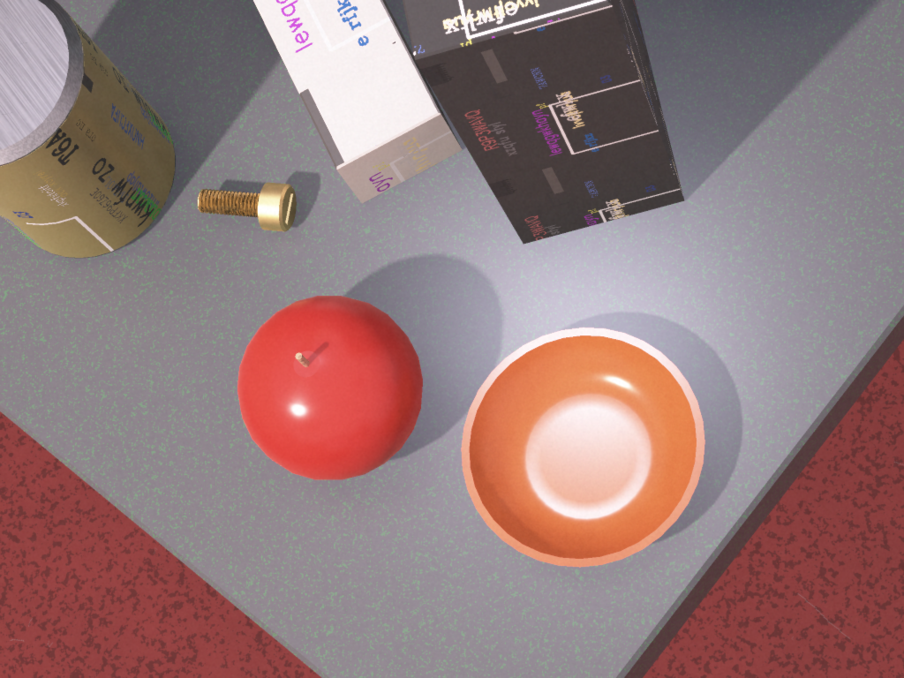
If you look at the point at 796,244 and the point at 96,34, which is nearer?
the point at 796,244

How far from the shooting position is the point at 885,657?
1439 millimetres

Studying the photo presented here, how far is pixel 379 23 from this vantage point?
0.904 m

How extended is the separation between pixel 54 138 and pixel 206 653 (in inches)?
29.39

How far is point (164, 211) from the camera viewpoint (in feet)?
3.101

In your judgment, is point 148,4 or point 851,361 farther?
point 148,4

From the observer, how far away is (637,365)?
2.851 ft

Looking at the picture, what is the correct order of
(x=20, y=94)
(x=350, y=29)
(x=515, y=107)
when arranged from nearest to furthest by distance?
1. (x=515, y=107)
2. (x=20, y=94)
3. (x=350, y=29)

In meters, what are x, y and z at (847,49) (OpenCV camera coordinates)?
(0.153, -0.112, 0.899)

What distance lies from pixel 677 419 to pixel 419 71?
0.172 metres

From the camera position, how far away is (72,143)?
0.859m

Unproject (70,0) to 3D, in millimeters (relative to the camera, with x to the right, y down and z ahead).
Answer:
(-162, -144, 984)

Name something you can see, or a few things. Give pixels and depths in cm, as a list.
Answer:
- bolt [260, 206]: 91.5 cm

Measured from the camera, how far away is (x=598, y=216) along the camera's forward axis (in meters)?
0.894

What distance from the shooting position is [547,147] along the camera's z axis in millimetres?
823

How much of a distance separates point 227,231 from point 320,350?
113 mm

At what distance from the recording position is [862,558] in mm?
1460

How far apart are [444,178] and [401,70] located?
5.1cm
